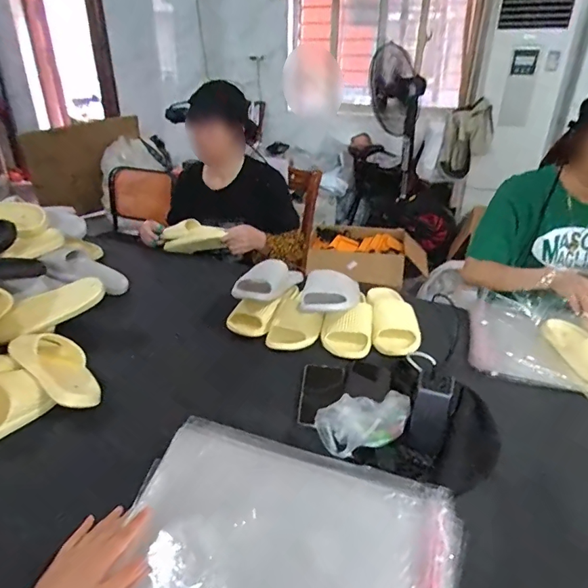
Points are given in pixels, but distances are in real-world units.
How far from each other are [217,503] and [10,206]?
3.001ft

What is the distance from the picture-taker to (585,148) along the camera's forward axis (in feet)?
3.373

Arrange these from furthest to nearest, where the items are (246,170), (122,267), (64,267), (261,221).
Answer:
(261,221)
(246,170)
(122,267)
(64,267)

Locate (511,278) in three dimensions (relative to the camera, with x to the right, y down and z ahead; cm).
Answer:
(51.9, -3.6, 104.7)

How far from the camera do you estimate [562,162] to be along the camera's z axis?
1.107 m

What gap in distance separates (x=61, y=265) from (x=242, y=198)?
0.759 metres

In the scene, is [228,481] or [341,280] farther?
[341,280]

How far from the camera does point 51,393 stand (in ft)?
2.419

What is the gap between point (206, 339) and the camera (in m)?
0.909

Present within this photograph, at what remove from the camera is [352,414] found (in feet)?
2.125

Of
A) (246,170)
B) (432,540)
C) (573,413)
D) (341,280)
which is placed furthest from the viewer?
(246,170)

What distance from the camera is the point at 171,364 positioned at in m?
0.853

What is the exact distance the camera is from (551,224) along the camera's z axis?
1168 millimetres

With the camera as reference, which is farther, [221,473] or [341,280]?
[341,280]

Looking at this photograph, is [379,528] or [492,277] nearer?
[379,528]

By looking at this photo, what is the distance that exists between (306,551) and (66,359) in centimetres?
59.3

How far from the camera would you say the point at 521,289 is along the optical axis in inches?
40.42

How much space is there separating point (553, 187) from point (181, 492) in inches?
44.86

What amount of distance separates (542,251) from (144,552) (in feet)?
3.759

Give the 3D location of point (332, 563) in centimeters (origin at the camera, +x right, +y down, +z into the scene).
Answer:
(4.3, 30.5, 49.6)

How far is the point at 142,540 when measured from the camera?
53.1 cm

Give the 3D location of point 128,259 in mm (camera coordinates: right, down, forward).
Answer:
(-529, -111, 1399)

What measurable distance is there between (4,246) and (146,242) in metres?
0.457
